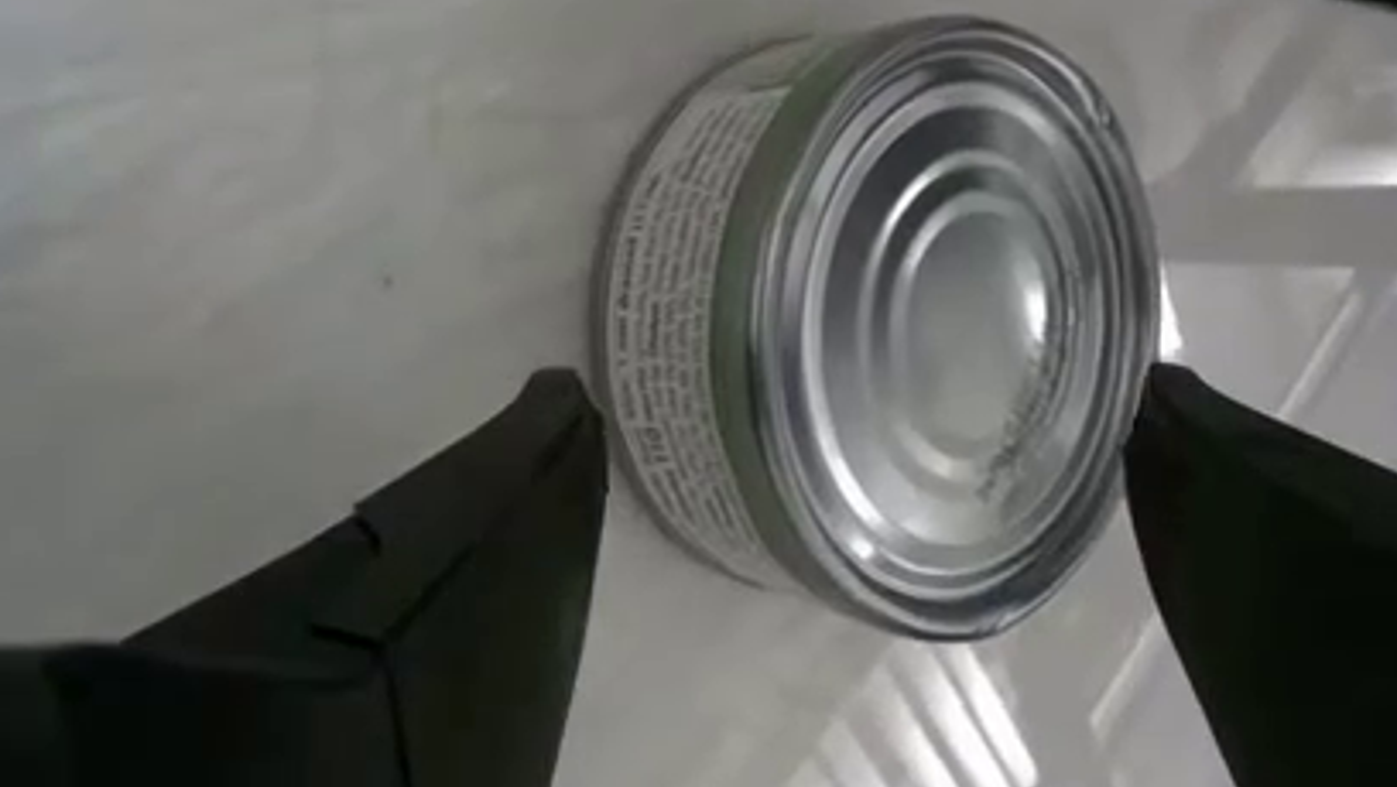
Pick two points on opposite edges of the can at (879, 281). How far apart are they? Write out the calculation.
Real size: about 7.2 cm
Opposite edges: (802, 593), (945, 19)
Size in the image = sqrt((945 - 802)^2 + (593 - 19)^2) = 592 px
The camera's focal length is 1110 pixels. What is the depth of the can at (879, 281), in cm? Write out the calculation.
Depth = focal length * real size / size in the image = 1110 * 7.2 / 592 = 13.5 cm
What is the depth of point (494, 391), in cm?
13.8
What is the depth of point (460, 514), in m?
0.074
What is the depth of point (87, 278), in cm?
11.0
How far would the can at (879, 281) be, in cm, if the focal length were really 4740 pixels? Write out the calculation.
Depth = focal length * real size / size in the image = 4740 * 7.2 / 592 = 57.6 cm
